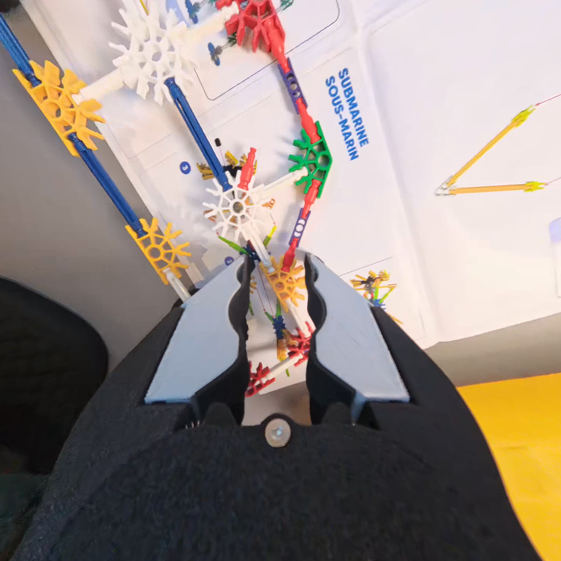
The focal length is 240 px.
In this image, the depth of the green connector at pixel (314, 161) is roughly 127 millimeters.
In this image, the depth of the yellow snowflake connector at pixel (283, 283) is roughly 149 millimeters.
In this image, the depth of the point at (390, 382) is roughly 66 millimeters.
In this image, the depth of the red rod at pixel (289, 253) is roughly 144 millimeters.
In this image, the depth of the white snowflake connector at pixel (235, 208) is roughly 133 millimeters.
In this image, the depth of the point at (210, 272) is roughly 163 millimeters.
